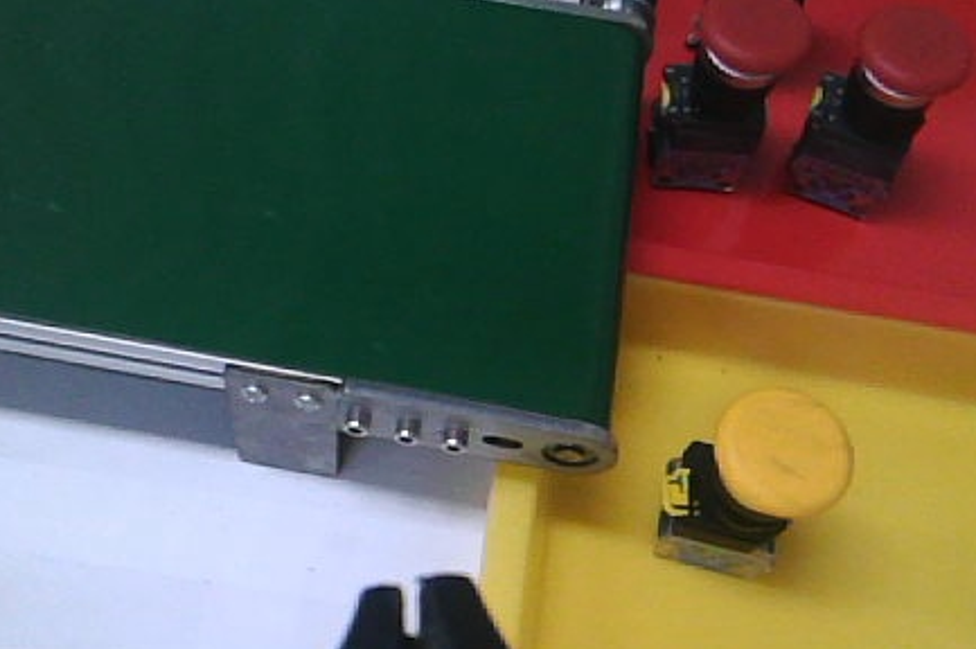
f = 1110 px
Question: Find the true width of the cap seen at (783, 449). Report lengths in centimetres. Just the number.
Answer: 3.7

